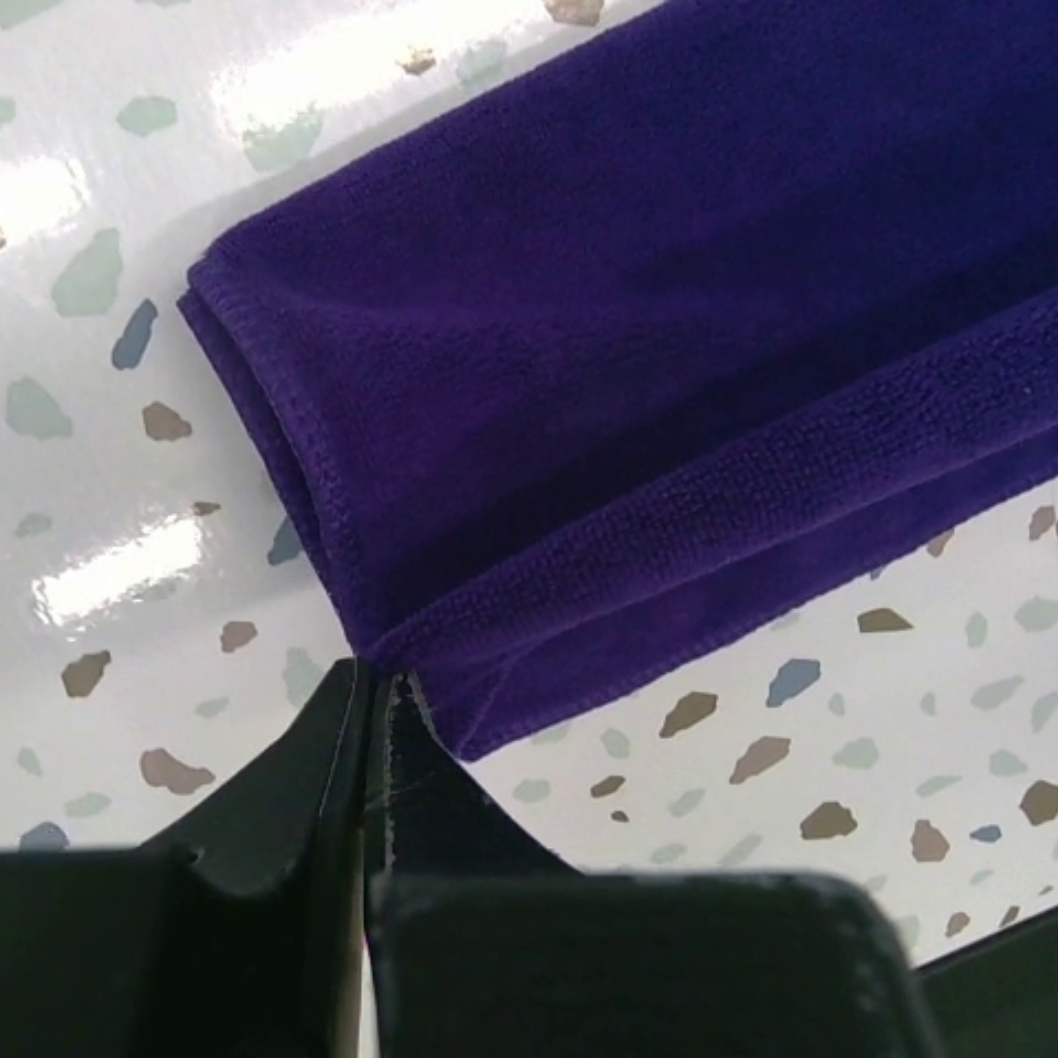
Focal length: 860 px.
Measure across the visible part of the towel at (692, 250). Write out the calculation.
True size ≈ 14.7 cm
Opposite edges: (588, 44), (857, 575)
Apparent size = √((857 - 588)² + (575 - 44)²) = 595 px
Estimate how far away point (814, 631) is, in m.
0.242
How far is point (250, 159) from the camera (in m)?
0.178
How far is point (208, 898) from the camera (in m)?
0.040
